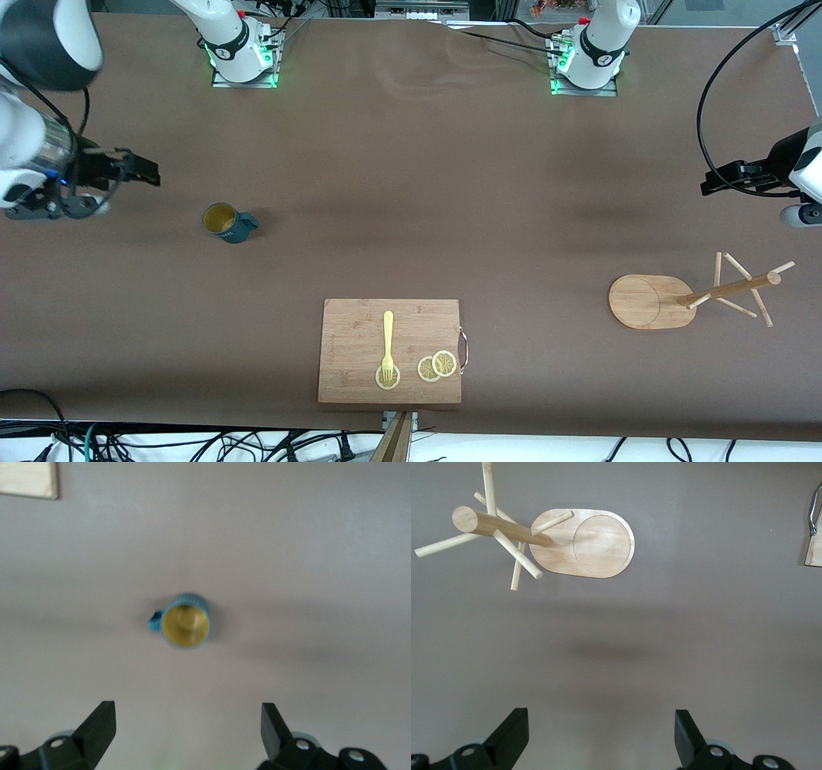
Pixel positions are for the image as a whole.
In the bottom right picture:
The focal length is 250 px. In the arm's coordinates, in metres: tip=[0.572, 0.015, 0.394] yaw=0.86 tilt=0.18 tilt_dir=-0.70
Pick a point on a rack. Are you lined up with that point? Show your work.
Rack: pixel (584, 542)
Where the gripper would land: (613, 599)
Offset right in the picture ≈ -0.055 m
Offset up in the picture ≈ 0.121 m
Picture right, in the arm's axes = (cos(yaw), sin(yaw)) = (cos(0.86), sin(0.86)) = (0.652, 0.758)
Picture up, in the arm's axes = (-sin(yaw), cos(yaw)) = (-0.758, 0.652)
Move = offset right × picture right + offset up × picture up = -0.055 × (0.652, 0.758) + 0.121 × (-0.758, 0.652) = (-0.128, 0.037) m
Goal = tip + move = (0.572, 0.015) + (-0.128, 0.037) = (0.444, 0.052) m
Length of the move = √((-0.128)² + 0.037²) = 0.133 m
Lined up (within 0.02 m)? 0.133 ≥ 0.02, so no
